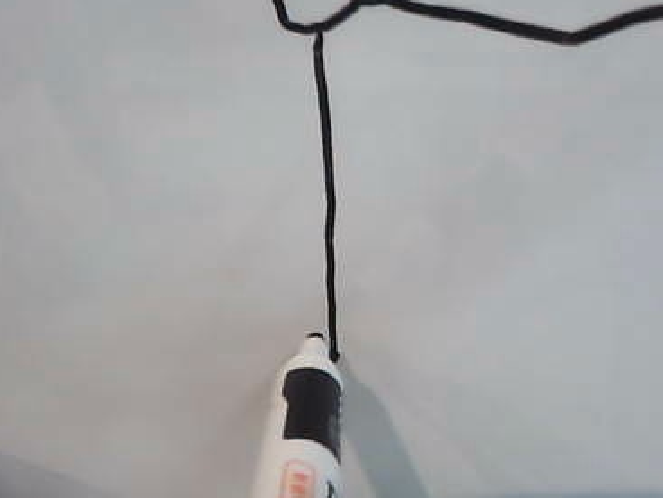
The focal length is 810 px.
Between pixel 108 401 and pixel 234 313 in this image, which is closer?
pixel 234 313

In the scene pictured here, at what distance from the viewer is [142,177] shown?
0.206 m

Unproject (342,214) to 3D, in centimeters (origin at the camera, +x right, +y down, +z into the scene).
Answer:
(0.2, -0.7, 18.0)

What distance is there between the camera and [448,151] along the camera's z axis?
0.158 metres

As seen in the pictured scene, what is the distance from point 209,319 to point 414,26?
0.353ft

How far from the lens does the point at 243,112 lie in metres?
0.178

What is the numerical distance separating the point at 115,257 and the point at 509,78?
129 millimetres

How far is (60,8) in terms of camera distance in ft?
0.619

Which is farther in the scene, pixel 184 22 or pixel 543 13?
pixel 184 22

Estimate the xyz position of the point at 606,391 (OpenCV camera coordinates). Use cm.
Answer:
(5.8, 3.0, 17.0)

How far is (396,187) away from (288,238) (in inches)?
1.37

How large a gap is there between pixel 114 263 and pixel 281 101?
8.6 centimetres

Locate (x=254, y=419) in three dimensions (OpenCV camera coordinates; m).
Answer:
(-0.023, 0.050, 0.239)

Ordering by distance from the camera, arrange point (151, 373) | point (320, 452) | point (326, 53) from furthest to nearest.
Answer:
1. point (151, 373)
2. point (326, 53)
3. point (320, 452)

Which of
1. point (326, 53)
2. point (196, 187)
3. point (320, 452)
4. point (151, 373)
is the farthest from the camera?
point (151, 373)

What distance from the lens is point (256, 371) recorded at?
22.6cm

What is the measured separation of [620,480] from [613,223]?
66 mm

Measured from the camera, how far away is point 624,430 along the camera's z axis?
173mm

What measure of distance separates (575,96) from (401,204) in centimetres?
4.4

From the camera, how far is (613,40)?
0.132 meters

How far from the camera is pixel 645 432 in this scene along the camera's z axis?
6.70 inches

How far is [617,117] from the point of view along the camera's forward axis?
138 millimetres
